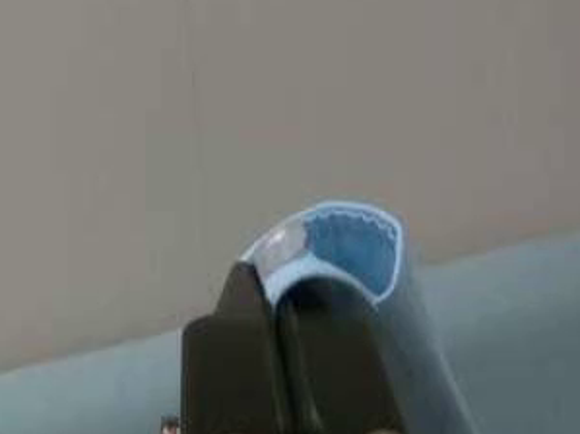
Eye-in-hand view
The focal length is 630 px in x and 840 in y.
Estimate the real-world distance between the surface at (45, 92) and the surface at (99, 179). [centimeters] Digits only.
8.3
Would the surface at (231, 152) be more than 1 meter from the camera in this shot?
No.
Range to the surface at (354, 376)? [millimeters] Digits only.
118
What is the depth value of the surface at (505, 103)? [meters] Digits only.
0.790
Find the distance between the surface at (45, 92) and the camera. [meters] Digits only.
0.605
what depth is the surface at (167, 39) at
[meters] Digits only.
0.643
